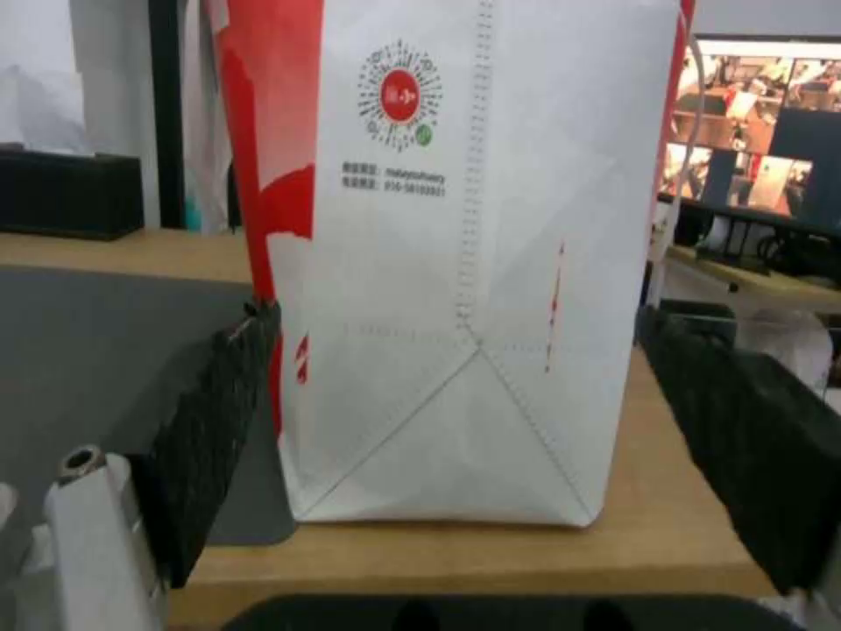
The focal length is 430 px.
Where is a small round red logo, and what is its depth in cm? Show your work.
Pixel: (400, 92)
Edges: (379, 95), (420, 95)
Size in pixels = 420 - 379 = 41 px
Actual size: about 2.1 cm
Distance from the camera = focal length * actual size / size in pixels = 430 * 2.1 / 41 = 22.0 cm
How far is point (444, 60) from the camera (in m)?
0.224
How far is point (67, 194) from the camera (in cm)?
68.0
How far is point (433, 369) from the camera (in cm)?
24.4
